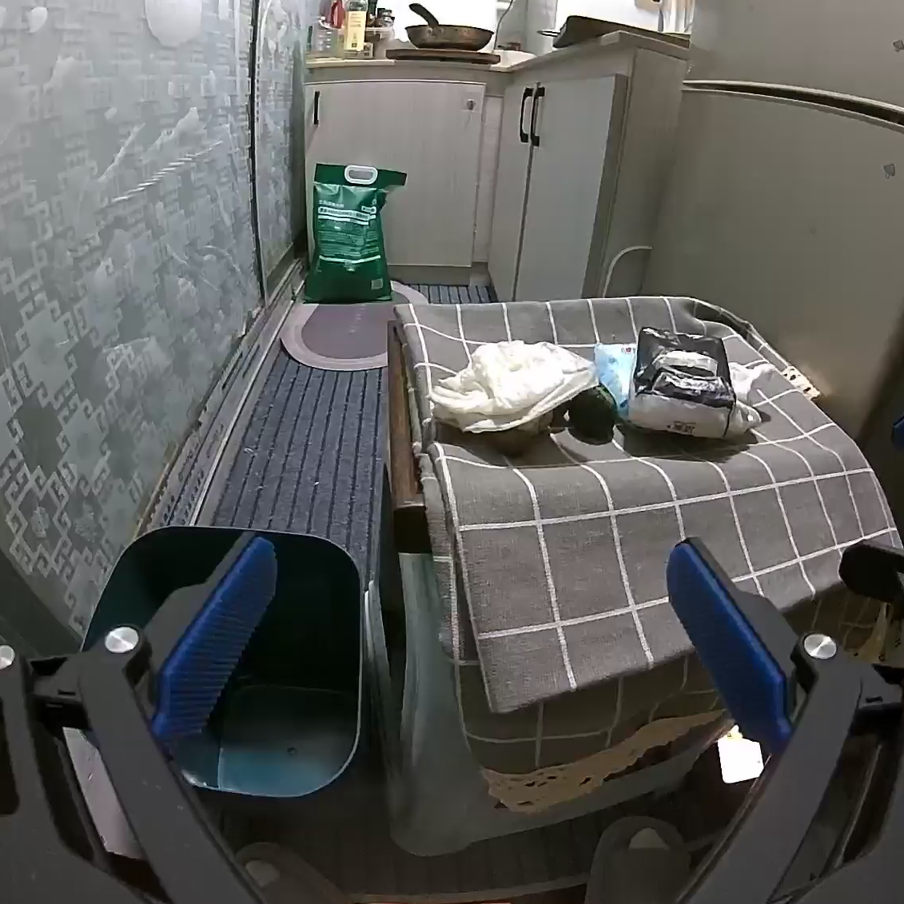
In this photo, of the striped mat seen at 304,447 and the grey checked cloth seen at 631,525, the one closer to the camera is the grey checked cloth.
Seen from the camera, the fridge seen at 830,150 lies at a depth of 27.0 cm.
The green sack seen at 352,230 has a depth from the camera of 134.5 cm.
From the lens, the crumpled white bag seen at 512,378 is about 23.4 cm away.
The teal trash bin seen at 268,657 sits 47.5 cm from the camera.
